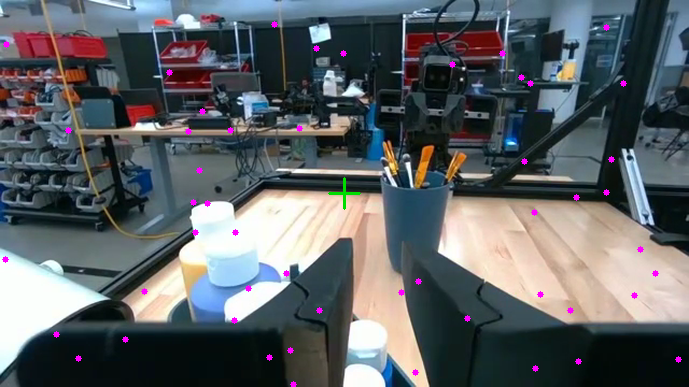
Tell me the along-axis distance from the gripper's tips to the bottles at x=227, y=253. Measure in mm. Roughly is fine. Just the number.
103
